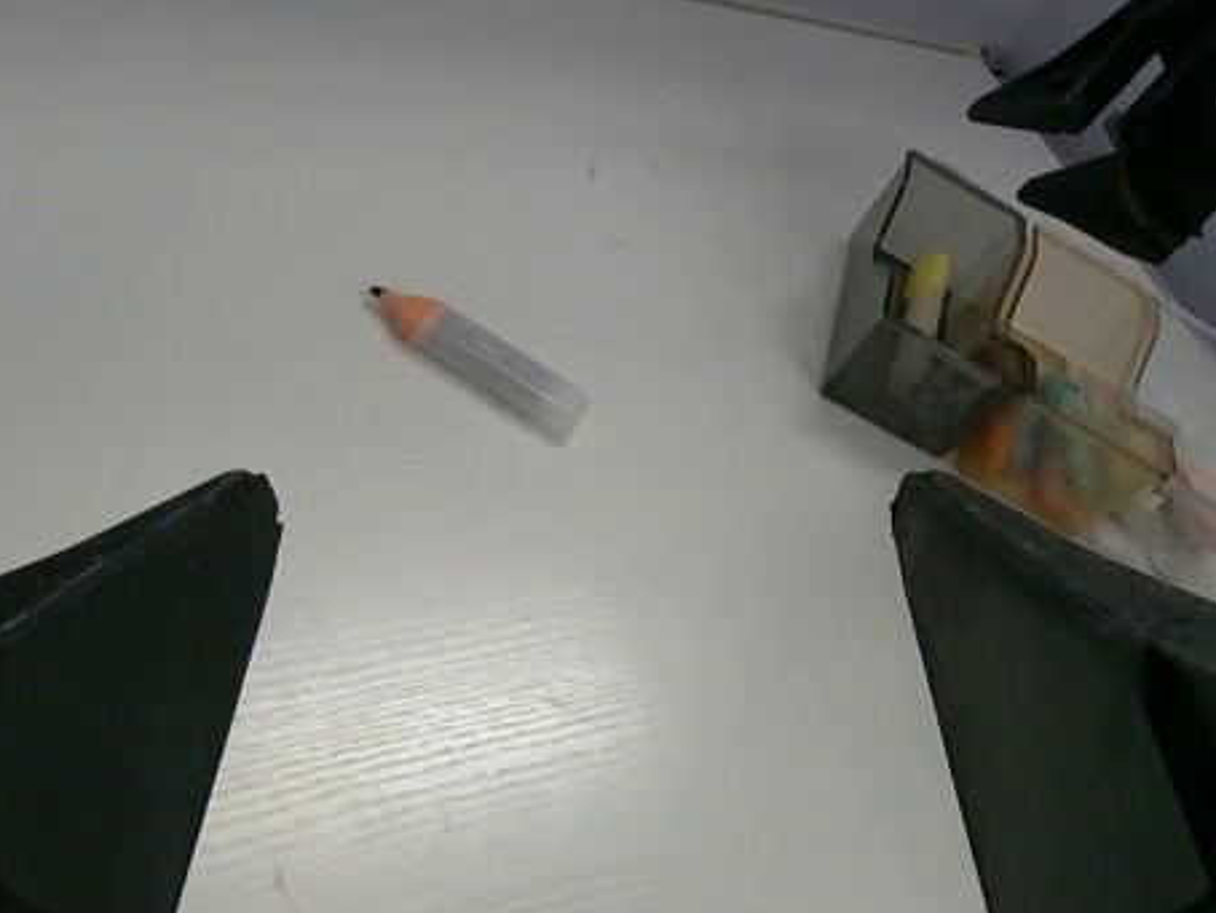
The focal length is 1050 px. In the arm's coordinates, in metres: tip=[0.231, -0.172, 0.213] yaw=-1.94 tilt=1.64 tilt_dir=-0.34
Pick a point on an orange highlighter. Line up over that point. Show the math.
Orange highlighter: pixel (421, 322)
Where the gripper would land: (309, 910)
Gap right in the image ≈ 0.000 m
Gap up in the image ≈ 0.219 m
Image right, in the arm's axes = (cos(yaw), sin(yaw)) = (cos(-1.94), sin(-1.94)) = (-0.361, -0.933)
Image up, in the arm's axes = (-sin(yaw), cos(yaw)) = (0.933, -0.361)
Move = gap right × image right + gap up × image up = 0.000 × (-0.361, -0.933) + 0.219 × (0.933, -0.361) = (0.204, -0.079) m
New position = tip + move = (0.231, -0.172) + (0.204, -0.079) = (0.435, -0.251) m
Distance to move = √(0.204² + (-0.079)²) = 0.219 m
Lined up already (within 0.02 m)? 0.219 ≥ 0.02, so no
